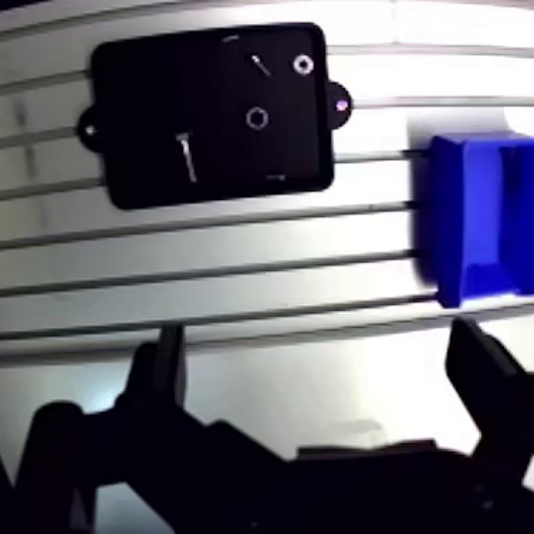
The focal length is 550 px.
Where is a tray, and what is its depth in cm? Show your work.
Pixel: (137, 192)
Edge pixels: (77, 129), (350, 101)
Size in the image = √((350 − 77)² + (129 − 101)²) = 274 px
Physical size ≈ 24.1 cm
Distance = focal length × physical size / size in the image = 550 × 24.1 / 274 = 48.4 cm
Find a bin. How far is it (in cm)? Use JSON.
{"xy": [489, 213], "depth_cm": 50.0}
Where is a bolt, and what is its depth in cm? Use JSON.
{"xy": [186, 154], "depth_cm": 46.5}
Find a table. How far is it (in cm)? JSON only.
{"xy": [191, 270], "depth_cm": 52.5}
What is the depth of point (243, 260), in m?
0.517
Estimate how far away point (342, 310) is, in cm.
54.1
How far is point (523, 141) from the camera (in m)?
0.402
